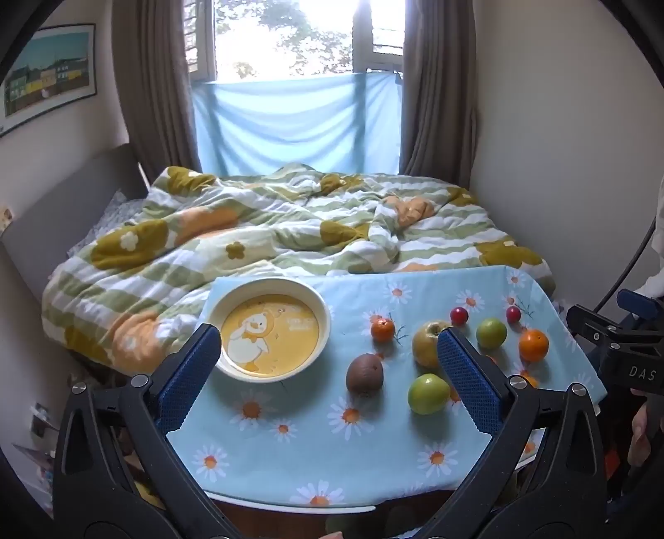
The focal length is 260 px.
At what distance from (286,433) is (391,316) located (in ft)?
0.82

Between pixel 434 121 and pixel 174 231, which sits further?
pixel 434 121

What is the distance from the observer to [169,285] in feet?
2.31

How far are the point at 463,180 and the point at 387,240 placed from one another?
971mm

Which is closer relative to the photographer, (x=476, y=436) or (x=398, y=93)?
(x=476, y=436)

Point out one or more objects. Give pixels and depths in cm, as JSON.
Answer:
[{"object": "brown kiwi", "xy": [364, 374], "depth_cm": 29.8}, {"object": "yellow duck plate", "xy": [270, 331], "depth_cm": 38.7}, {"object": "green apple", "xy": [428, 393], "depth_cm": 26.0}]

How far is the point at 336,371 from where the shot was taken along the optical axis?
338 millimetres

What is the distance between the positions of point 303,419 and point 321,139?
152.3 cm

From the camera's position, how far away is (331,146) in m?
1.52

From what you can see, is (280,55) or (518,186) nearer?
(518,186)

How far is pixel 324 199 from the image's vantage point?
118.0cm

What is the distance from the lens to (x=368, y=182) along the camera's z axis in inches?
49.26

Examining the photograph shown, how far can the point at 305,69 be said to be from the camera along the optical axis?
4.068 feet

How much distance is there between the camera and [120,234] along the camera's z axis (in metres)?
0.71

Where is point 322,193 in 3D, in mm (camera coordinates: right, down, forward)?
(-39, -290, 1219)

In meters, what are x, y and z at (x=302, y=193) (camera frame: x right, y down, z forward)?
(-0.129, -0.282, 1.171)

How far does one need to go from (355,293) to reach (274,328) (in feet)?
0.52

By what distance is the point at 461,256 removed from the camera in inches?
29.23
